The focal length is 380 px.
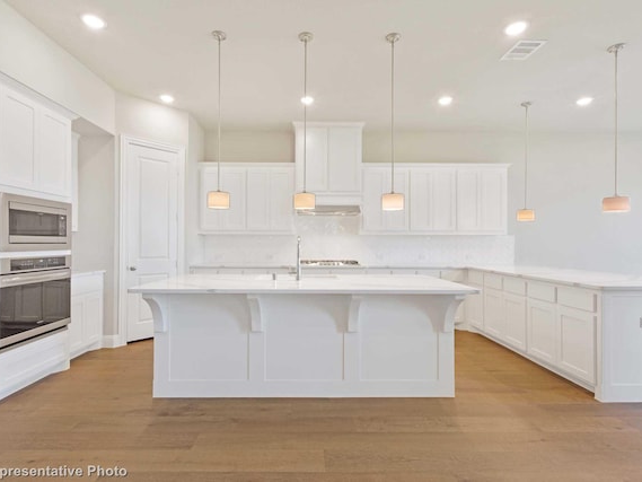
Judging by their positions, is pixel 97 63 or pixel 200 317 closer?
pixel 200 317

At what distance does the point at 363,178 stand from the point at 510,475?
4248 mm

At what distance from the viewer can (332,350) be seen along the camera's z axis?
3036 millimetres

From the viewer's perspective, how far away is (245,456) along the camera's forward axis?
2249 mm

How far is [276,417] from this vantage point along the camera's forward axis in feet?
8.92

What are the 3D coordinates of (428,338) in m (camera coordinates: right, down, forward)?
(0.85, 0.77, 3.02)

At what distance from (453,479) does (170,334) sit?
7.19 ft

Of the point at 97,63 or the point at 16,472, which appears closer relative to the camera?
the point at 16,472

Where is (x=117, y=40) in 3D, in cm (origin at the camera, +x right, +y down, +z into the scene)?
(-179, -178, 346)

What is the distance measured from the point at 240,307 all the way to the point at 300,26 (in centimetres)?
233

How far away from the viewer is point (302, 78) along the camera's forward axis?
4133 mm

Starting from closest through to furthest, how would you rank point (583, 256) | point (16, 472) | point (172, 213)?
1. point (16, 472)
2. point (172, 213)
3. point (583, 256)

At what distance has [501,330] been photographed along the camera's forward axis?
14.7ft

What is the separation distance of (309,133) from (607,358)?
4322 mm

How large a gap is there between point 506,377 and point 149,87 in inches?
190

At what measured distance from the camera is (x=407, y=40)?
3341 mm

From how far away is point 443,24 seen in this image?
3.10 metres

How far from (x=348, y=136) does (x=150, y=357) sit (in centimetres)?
381

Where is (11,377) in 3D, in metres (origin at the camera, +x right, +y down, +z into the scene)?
(-2.41, 1.07, 3.08)

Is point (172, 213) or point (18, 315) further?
point (172, 213)

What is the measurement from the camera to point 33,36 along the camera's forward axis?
3295mm

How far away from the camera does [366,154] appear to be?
6.09m

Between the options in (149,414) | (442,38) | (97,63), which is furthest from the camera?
(97,63)
